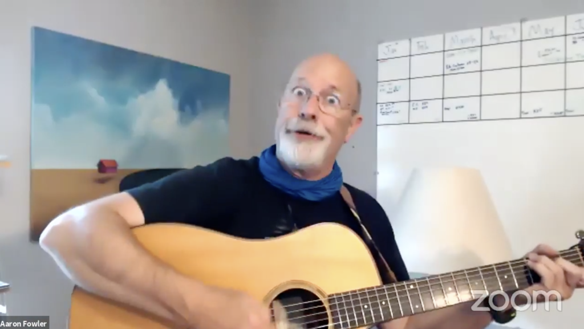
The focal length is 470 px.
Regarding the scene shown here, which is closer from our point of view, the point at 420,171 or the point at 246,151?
the point at 420,171

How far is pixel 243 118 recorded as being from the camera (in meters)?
2.15

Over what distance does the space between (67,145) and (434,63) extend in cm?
125

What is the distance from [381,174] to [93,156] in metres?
1.02

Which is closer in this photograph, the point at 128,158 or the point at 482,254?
the point at 482,254

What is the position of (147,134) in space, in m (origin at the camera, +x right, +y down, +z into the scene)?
(-0.52, -0.11, 1.67)

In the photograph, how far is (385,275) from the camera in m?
1.09

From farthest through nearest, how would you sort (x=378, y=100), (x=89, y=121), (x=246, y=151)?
(x=246, y=151) → (x=378, y=100) → (x=89, y=121)

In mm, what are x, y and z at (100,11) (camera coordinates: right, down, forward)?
(-635, -506, 1547)

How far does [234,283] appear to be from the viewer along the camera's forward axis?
905 millimetres

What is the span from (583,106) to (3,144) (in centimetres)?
169

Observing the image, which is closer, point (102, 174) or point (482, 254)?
point (482, 254)

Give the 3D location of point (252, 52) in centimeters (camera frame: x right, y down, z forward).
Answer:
(-18, -52, 218)

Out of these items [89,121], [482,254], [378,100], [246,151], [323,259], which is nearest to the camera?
[323,259]

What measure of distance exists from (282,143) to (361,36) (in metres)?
0.92

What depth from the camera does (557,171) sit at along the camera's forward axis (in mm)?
1435

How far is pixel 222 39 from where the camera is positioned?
204 centimetres

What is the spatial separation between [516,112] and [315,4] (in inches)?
37.0

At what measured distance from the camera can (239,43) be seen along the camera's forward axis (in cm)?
212

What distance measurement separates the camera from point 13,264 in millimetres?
1349

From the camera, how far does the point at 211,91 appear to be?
6.38ft

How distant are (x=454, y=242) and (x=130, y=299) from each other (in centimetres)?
84

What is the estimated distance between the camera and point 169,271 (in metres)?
0.83
